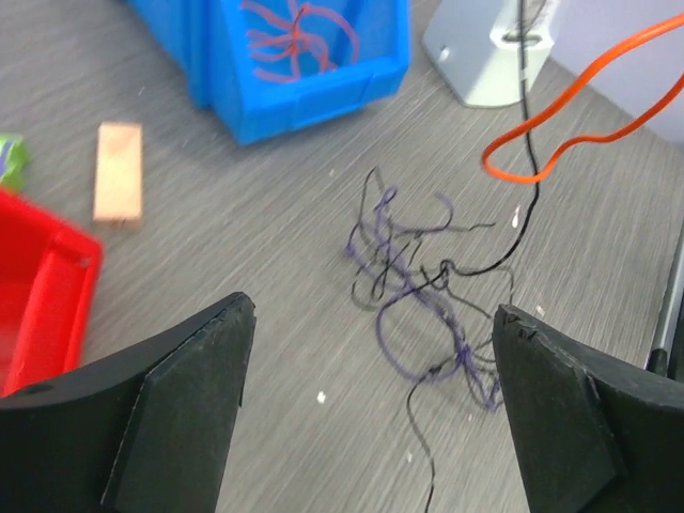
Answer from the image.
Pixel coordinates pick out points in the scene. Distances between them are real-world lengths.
Question: Distance between pixel 206,173 and pixel 94,227 please
Answer: ~8.0 centimeters

Question: I'd like the distance from the camera to pixel 94,227.
Answer: ~29.3 centimeters

Question: From where this photo was taken, how far away is pixel 206,173?
Answer: ~33.4 centimeters

Question: In terms of distance from the camera, by what margin does pixel 591,105 exceed pixel 11,65?
Answer: ~18.6 centimeters

Question: what is distance of pixel 309,82 to the camera
Answer: ~32.8 centimeters

Question: Please report the distance between the lens and pixel 136,97.
Answer: ~35.3 centimeters

Question: So how far away from us is pixel 80,151 in this picture?
Answer: ~31.8 centimeters

